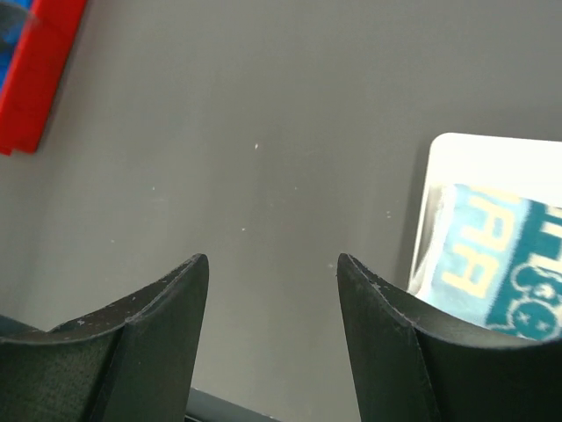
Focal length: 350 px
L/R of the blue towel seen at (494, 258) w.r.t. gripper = right
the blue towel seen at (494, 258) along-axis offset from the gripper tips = 7 centimeters
